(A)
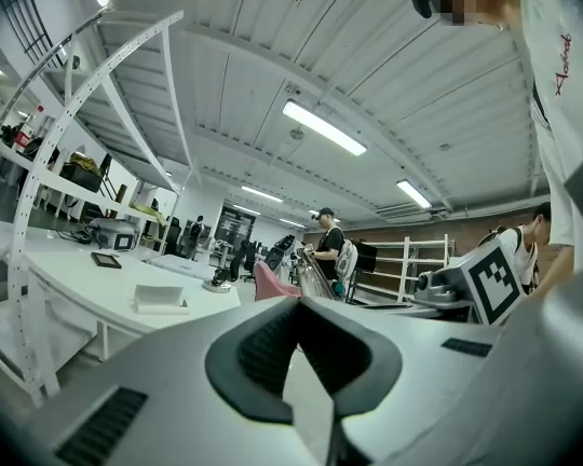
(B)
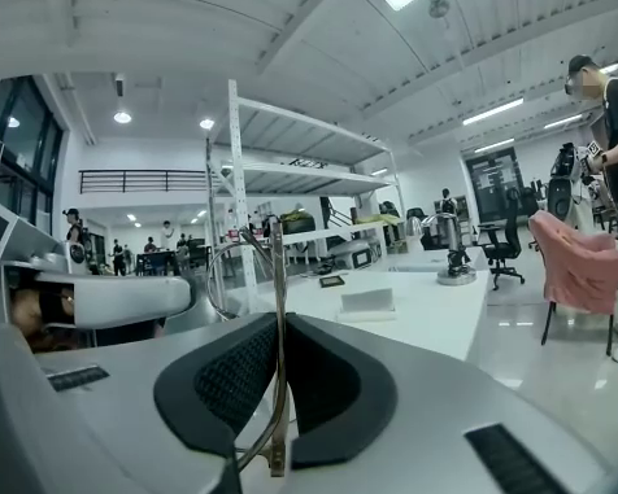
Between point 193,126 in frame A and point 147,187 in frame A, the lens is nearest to point 147,187 in frame A.
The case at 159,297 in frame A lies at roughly forty-four centimetres from the camera.
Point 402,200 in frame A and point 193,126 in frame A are four hundred eighty-five centimetres apart.
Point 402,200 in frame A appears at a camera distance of three hundred fifty centimetres.
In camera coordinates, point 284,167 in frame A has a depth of three hundred fifteen centimetres.
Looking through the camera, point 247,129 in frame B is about one hundred twenty-one centimetres away.
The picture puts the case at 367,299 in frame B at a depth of sixty centimetres.
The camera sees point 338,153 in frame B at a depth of two hundred centimetres.
